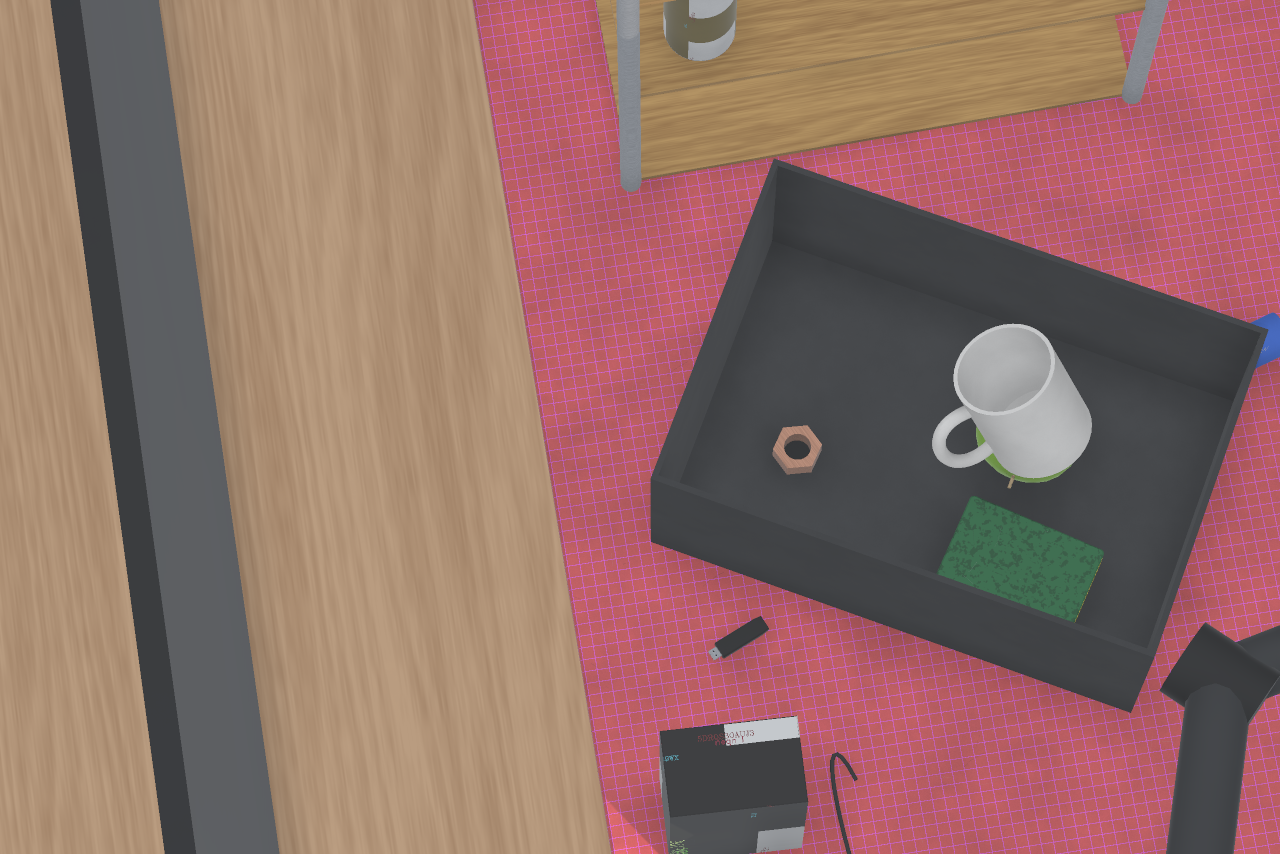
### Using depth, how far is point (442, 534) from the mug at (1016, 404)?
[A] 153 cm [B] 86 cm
B

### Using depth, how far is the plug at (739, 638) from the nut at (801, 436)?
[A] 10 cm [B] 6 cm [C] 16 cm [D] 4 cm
C

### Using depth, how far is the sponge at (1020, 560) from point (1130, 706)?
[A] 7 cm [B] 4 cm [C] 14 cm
C

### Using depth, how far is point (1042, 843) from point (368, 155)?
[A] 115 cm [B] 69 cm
A

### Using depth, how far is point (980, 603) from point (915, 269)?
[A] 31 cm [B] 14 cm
A

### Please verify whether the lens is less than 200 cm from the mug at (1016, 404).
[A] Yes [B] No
B

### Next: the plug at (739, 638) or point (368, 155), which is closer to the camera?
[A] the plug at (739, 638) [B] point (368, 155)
A

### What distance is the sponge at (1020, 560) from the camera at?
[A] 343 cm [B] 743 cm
A

